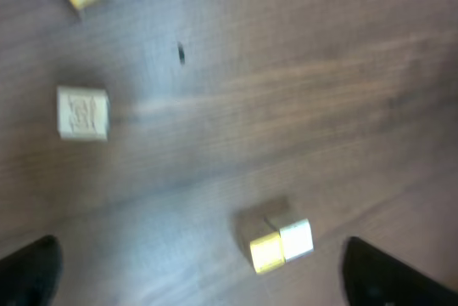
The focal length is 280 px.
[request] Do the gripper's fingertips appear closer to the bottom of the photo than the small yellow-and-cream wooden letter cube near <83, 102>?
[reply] yes
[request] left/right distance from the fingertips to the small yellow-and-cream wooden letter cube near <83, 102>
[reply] 7.4 cm left
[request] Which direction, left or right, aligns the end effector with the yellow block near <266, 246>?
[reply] right
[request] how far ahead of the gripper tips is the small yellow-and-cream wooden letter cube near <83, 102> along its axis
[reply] 10.6 cm
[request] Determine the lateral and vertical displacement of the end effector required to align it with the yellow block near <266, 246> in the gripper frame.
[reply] 6.3 cm right and 11.1 cm down
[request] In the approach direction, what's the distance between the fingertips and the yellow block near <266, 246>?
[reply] 11.4 cm
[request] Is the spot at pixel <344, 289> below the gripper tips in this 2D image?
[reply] yes
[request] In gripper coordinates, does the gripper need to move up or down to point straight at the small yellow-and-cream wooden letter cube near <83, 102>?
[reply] up
